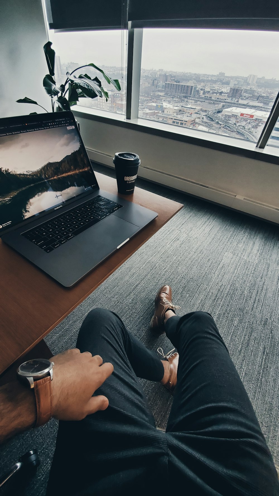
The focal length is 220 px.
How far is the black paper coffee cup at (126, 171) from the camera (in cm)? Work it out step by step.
Endpoints: (126, 152), (126, 194)
Real span ~ 16.9 cm
Span in the image = 194 - 152 = 42 px
Distance = focal length * real span / span in the image = 220 * 16.9 / 42 = 88.5 cm
